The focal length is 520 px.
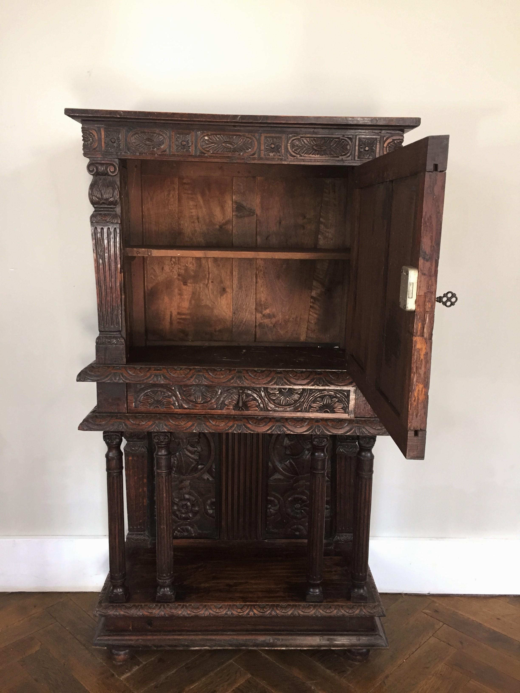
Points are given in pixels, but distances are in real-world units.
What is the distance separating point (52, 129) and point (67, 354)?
0.78 meters

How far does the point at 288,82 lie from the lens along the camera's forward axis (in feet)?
5.62

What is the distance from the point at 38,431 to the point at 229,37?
1.54m

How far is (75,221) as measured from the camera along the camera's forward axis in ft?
5.90

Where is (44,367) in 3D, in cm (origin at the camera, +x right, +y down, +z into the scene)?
(-79, 8, 189)

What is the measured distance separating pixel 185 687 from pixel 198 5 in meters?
2.15

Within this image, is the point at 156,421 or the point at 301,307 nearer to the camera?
the point at 156,421

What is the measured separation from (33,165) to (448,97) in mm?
1425

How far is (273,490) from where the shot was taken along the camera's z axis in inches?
75.6

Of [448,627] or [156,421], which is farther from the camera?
[448,627]

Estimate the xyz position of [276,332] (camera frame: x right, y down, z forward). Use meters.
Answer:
(0.06, -0.05, 1.82)

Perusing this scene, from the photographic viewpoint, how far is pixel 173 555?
1.72 m

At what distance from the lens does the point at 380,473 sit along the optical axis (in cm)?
199

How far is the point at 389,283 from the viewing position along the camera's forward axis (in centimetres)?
112

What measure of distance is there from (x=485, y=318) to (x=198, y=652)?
1534 millimetres

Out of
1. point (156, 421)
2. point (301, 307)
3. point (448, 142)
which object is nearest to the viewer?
point (448, 142)

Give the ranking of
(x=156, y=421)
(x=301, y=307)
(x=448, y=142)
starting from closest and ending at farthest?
(x=448, y=142) → (x=156, y=421) → (x=301, y=307)

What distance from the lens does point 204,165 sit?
5.56ft

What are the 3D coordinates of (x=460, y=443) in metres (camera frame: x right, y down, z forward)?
(0.77, 0.37, 1.96)

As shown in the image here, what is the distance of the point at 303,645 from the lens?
162cm

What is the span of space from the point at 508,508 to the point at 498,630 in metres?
0.43

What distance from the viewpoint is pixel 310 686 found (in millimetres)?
1589
